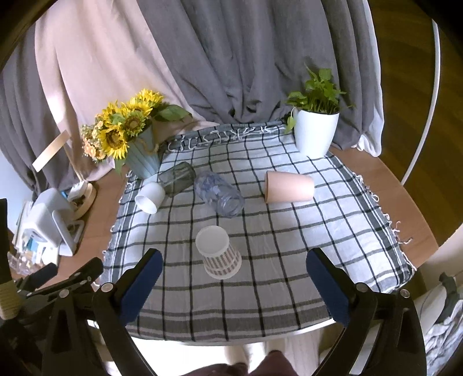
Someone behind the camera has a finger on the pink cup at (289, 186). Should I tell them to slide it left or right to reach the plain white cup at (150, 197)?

left

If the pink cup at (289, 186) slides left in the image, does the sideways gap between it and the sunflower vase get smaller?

yes

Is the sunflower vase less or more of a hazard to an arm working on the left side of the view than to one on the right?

more

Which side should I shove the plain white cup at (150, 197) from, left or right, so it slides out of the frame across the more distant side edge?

left

